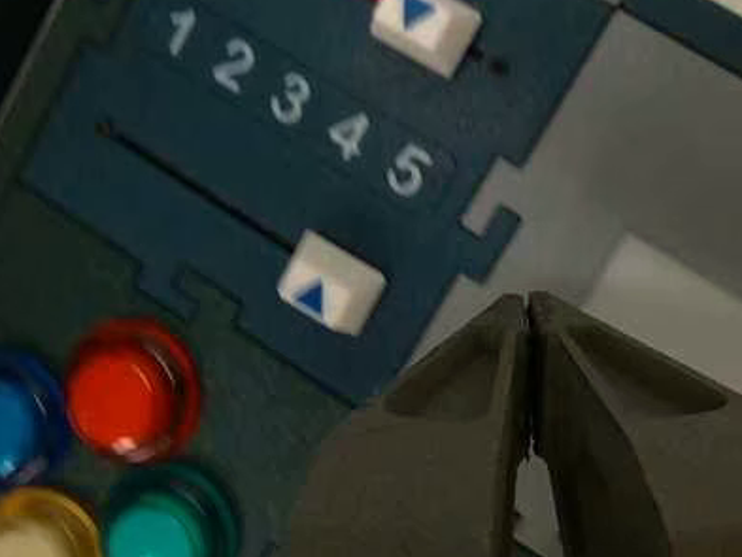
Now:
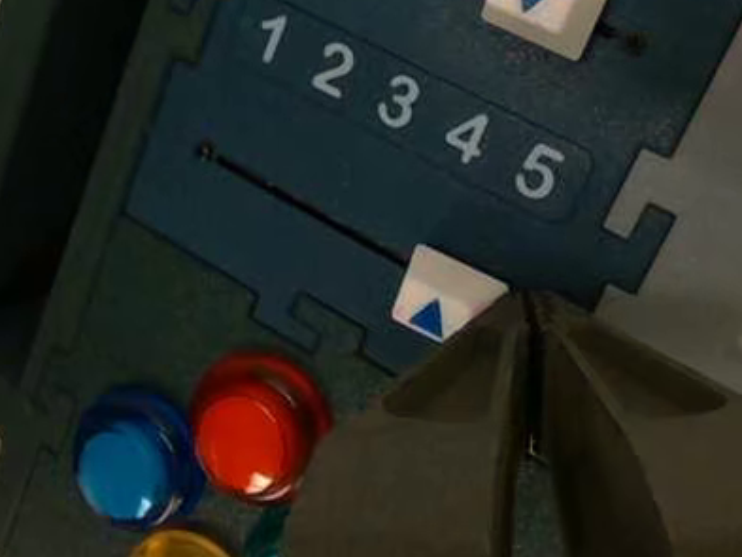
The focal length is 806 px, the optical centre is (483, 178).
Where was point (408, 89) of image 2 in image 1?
[300, 89]
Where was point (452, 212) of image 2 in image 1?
[329, 201]
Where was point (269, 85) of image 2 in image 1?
[172, 74]
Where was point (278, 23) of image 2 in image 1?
[187, 19]
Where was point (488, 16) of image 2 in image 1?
[375, 30]
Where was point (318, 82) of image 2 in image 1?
[219, 74]
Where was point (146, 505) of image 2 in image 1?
[10, 463]
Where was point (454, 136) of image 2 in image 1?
[337, 134]
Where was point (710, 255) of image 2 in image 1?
[548, 253]
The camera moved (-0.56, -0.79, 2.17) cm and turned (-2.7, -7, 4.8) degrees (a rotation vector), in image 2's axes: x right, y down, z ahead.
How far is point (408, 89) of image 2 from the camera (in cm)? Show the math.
Same point in image 1: (300, 89)
Lens distortion: small
With the camera's turn undone = (300, 89) rotated by (2.7, 7, -4.8) degrees = (392, 64)
Parallax in y = 64 − 89 = -25 px
Pixels from centre = 64 − 178 = -114 px
Depth = (focal length × move down − pixels from centre × move ahead) / parallax = (806 × (-0.79) − (-114) × 2.17) / (-25) = (-636.74 − (-247.38)) / (-25) = -389.36 / (-25) = 15.6 cm
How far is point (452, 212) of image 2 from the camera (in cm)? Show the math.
Same point in image 1: (329, 201)
Lens distortion: small
With the camera's turn undone = (329, 201) rotated by (2.7, 7, -4.8) degrees = (430, 171)
Parallax in y = 171 − 212 = -41 px
Pixels from centre = 171 − 178 = -7 px
Depth = (focal length × move down − pixels from centre × move ahead) / parallax = (806 × (-0.79) − (-7) × 2.17) / (-41) = (-636.74 − (-15.19)) / (-41) = -621.55 / (-41) = 15.2 cm
